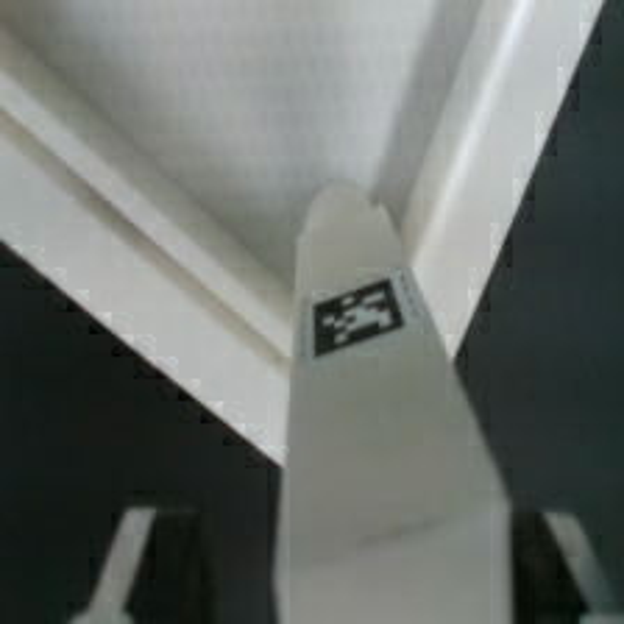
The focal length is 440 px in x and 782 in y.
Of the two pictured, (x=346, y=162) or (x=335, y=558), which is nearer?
(x=335, y=558)

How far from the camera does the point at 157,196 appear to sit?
0.535 feet

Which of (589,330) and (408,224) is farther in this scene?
(589,330)

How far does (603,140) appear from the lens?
0.188m

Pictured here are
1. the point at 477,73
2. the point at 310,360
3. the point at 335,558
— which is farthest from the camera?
the point at 477,73

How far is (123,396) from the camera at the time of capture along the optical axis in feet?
0.657

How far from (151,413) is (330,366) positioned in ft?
0.445

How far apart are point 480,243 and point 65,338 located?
0.571ft

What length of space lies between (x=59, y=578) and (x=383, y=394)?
205 mm

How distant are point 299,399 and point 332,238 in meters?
0.062

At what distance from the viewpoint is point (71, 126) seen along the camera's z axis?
151 mm

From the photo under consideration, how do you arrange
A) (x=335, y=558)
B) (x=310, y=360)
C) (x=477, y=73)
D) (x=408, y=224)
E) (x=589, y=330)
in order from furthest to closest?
(x=589, y=330) > (x=408, y=224) > (x=477, y=73) > (x=310, y=360) > (x=335, y=558)

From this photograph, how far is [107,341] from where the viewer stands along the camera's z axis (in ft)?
0.638

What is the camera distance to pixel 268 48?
171 millimetres

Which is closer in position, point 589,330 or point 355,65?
point 355,65

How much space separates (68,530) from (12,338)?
0.192 feet

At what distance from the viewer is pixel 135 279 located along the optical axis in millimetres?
160

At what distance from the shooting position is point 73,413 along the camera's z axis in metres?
0.201

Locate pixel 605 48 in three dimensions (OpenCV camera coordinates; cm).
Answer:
(11.9, -6.0, 18.1)

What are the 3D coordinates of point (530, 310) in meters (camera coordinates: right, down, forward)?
(0.098, 0.001, 0.203)

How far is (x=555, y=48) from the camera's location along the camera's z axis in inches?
5.89

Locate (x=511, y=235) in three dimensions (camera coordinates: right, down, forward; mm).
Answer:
(86, -18, 195)

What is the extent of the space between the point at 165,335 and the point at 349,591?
12.1cm
